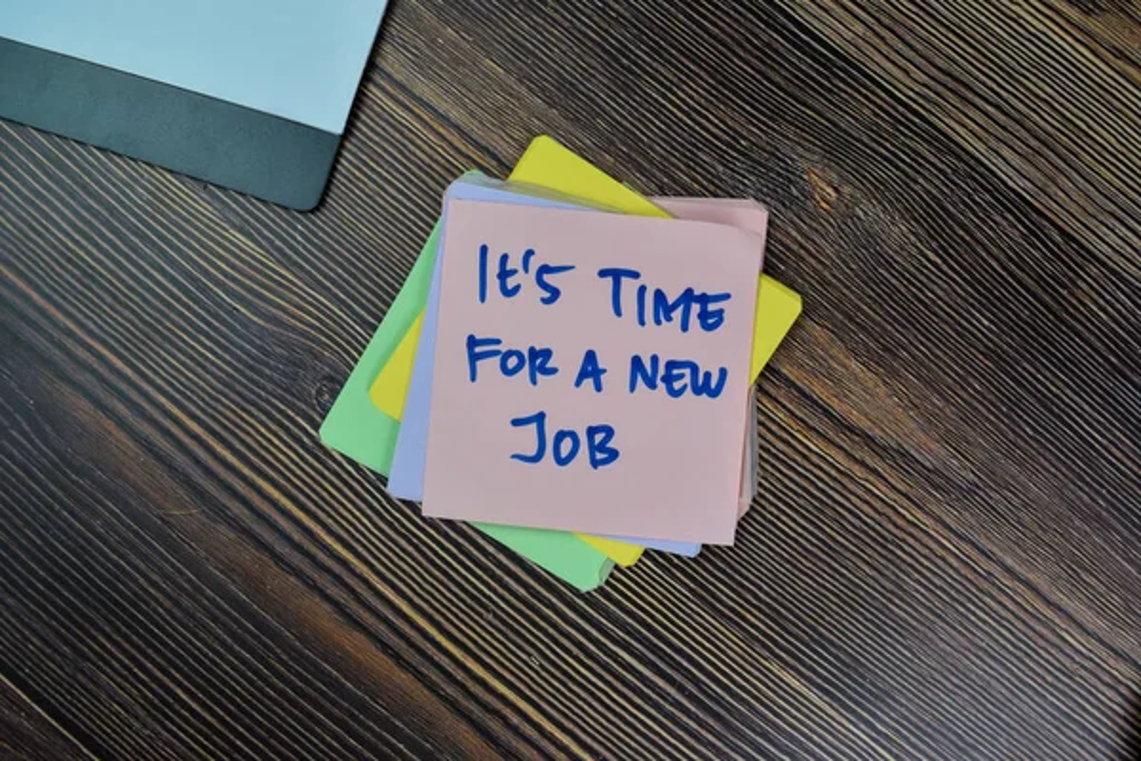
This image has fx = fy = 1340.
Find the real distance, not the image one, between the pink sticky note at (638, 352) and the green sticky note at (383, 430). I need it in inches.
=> Approximately 2.5 in
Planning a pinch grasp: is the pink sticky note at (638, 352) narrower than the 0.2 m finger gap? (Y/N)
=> Y
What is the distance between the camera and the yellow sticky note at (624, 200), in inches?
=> Approximately 12.8 in
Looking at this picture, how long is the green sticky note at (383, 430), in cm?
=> Approximately 7.9 cm
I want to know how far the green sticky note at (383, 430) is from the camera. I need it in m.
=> Approximately 0.325 m
